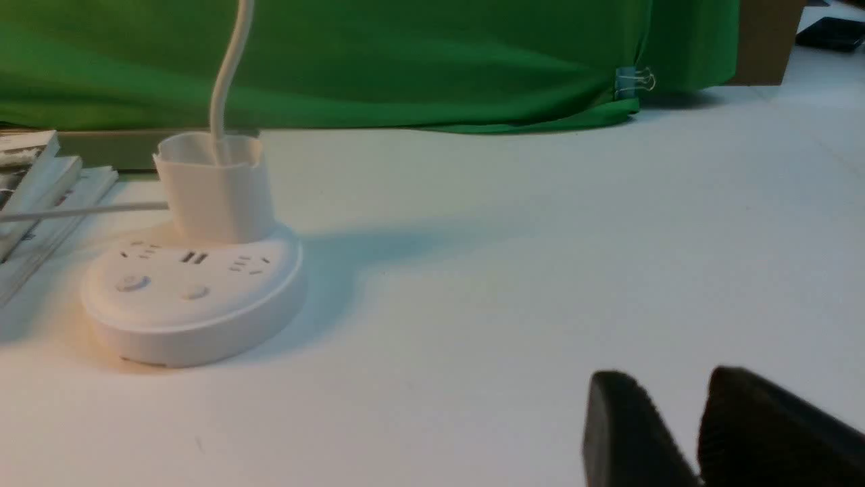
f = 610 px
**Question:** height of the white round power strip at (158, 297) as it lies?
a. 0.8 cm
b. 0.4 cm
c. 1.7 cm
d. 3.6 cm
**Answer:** d

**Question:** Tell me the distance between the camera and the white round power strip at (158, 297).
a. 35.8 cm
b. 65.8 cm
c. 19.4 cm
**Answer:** a

